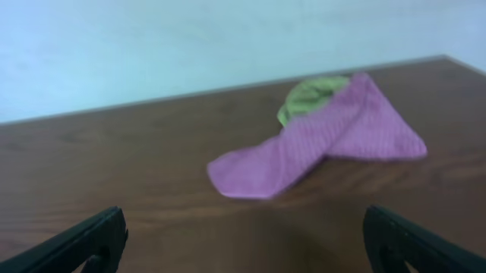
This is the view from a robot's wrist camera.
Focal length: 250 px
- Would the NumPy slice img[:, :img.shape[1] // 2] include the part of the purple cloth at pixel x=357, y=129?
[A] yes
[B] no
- [B] no
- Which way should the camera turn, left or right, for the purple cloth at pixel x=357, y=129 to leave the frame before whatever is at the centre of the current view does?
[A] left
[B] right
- [A] left
